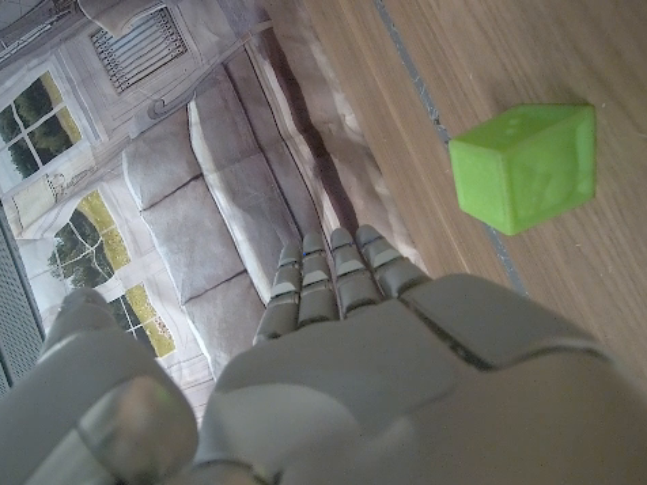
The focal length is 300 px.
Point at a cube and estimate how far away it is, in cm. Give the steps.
Position in the image: (523, 156)
Endpoints: (521, 105), (521, 230)
Size in the image = 230 - 105 = 125 px
Physical size ≈ 8.0 cm
Depth = focal length * physical size / size in the image = 300 * 8.0 / 125 = 19.2 cm
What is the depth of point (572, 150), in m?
0.178
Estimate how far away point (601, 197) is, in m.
0.186
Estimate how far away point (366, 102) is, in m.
0.508
